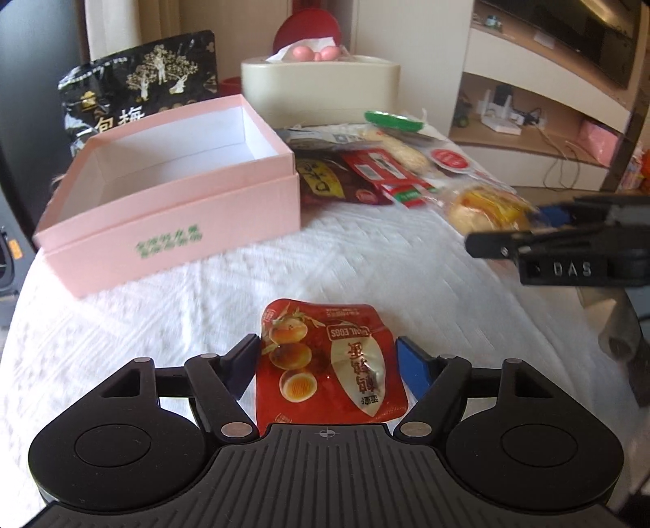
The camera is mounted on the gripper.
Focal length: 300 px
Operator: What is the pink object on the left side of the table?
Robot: An open, empty box
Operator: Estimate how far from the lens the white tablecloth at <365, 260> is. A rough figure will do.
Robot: 22 centimetres.
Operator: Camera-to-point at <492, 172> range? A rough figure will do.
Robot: 128 centimetres.
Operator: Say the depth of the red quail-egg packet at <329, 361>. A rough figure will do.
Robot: 13 centimetres.
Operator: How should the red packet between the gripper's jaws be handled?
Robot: Grip it gently by its sides so the packet doesn't burst and the food inside isn't crushed.
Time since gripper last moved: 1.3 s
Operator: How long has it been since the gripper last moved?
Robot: 1.3 seconds
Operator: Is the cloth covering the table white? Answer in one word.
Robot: Yes
